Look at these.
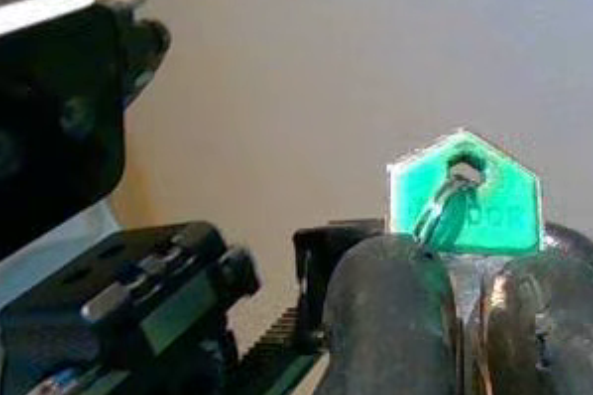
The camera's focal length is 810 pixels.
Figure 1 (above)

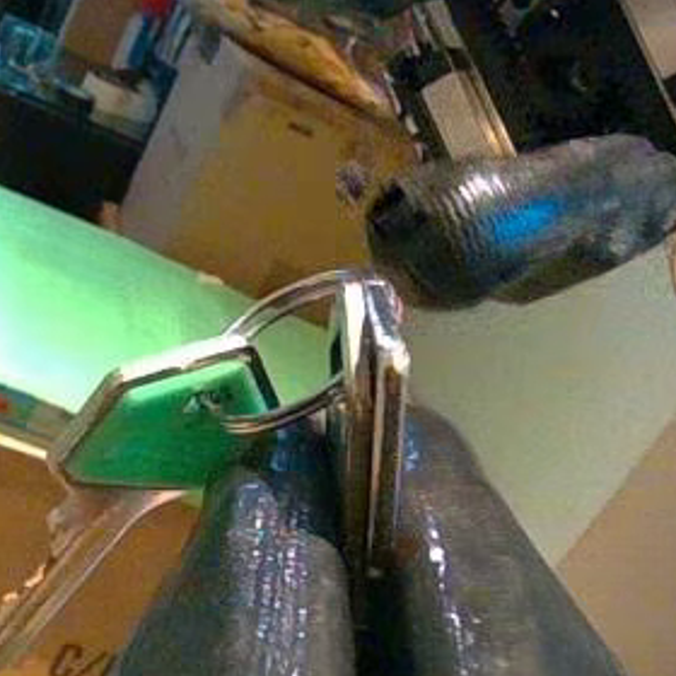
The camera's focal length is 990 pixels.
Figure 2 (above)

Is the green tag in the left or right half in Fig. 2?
Left.
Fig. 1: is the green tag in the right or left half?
Right.
